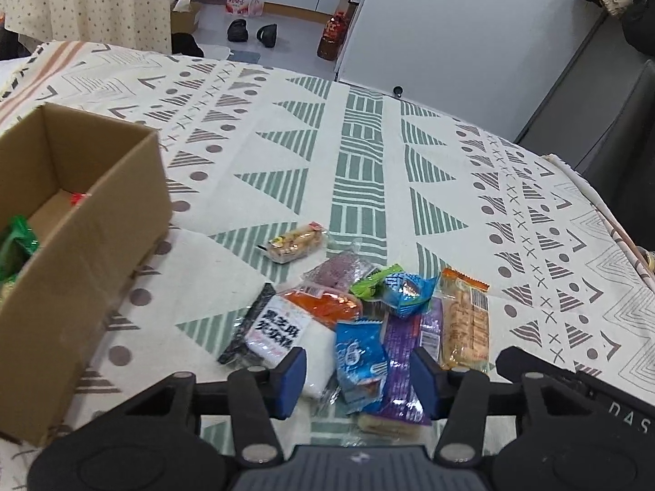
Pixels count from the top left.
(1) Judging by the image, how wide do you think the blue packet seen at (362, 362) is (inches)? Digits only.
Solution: 1.2
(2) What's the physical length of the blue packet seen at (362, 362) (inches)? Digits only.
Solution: 2.1
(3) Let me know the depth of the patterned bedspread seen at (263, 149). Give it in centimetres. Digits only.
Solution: 34.0
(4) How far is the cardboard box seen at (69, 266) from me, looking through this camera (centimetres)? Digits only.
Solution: 12.4
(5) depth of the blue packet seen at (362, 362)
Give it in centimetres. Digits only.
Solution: 19.3
